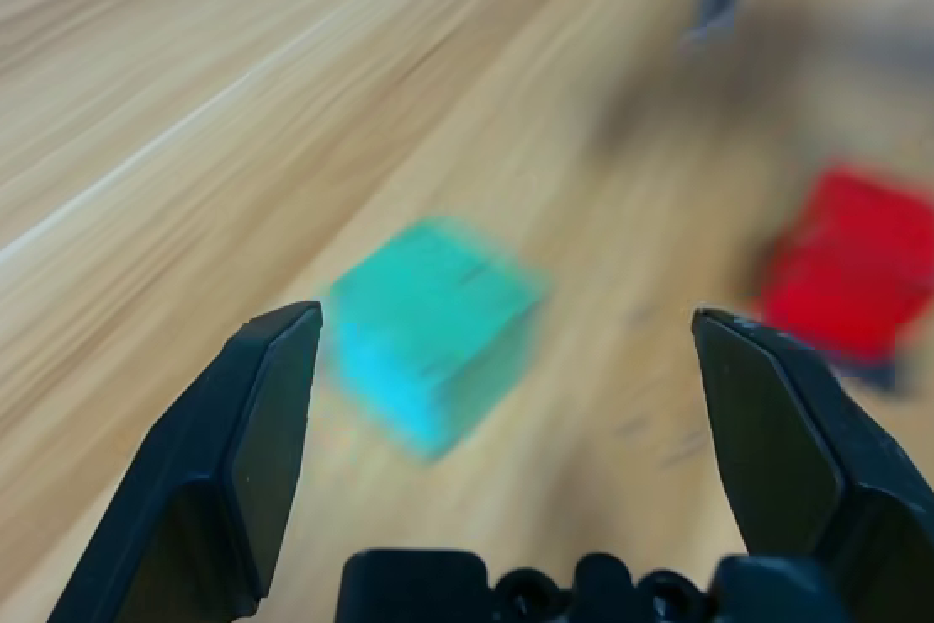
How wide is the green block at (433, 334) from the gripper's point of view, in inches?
2.2 inches.
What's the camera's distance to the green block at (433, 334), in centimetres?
15.5 centimetres.
